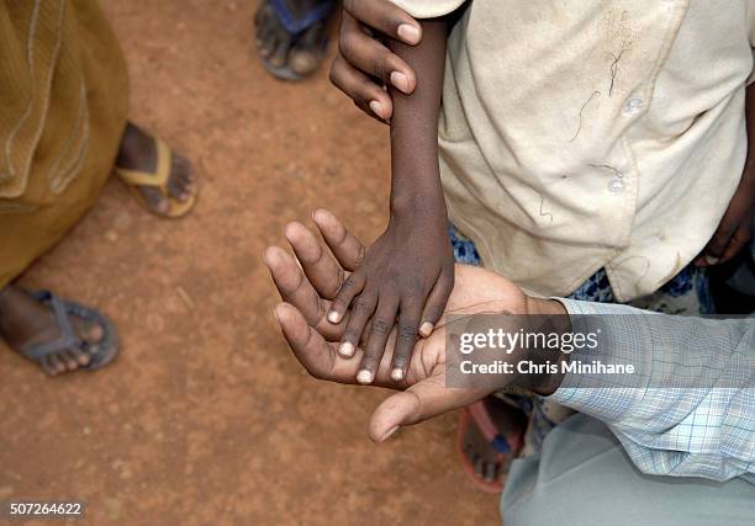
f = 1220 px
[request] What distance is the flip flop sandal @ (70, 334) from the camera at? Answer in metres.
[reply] 1.83 meters.
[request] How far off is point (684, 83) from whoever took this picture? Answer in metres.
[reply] 1.29 meters.
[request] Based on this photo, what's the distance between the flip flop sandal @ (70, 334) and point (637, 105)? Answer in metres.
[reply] 0.96 meters.
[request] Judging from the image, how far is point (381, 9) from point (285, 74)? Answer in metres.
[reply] 0.86 meters.
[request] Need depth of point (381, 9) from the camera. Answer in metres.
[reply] 1.31 meters.
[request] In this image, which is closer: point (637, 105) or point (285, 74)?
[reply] Point (637, 105).
